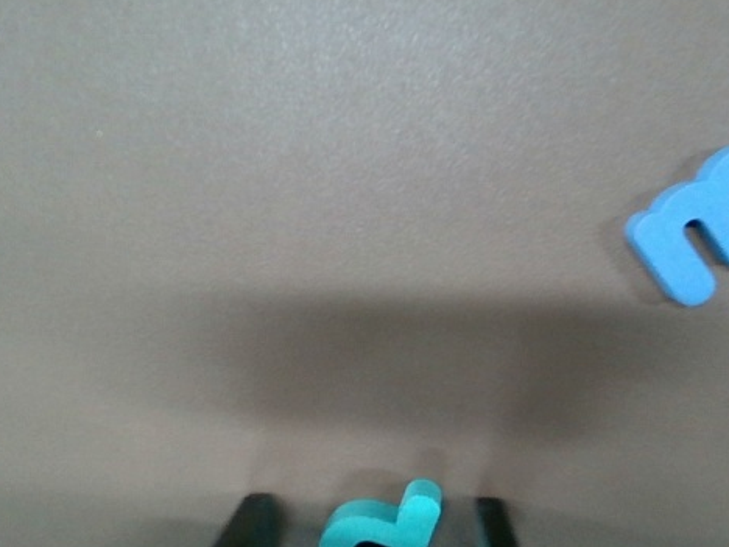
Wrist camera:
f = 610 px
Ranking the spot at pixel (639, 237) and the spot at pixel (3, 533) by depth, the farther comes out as the spot at pixel (3, 533).
